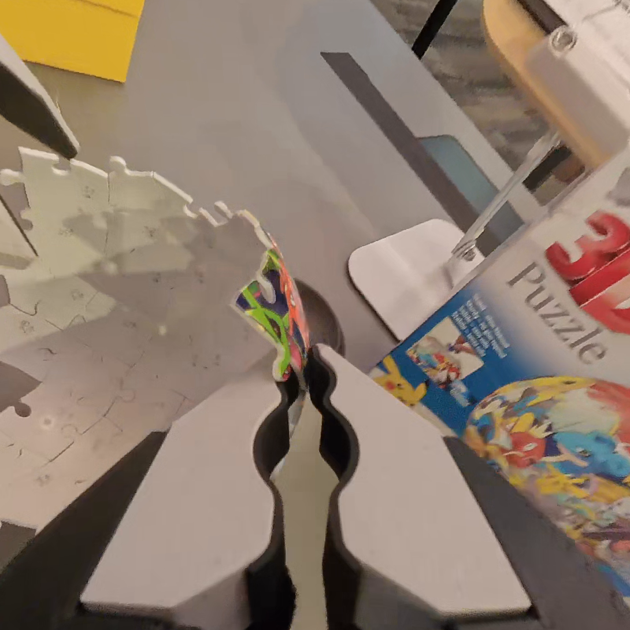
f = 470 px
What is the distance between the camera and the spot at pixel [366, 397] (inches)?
4.1in.
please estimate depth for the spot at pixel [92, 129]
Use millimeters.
338mm.
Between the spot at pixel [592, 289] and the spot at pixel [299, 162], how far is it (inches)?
11.2in.
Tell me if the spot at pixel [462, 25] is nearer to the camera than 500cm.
Yes.
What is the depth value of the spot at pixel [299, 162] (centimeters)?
42.5cm.
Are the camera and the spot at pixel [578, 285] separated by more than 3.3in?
Yes.
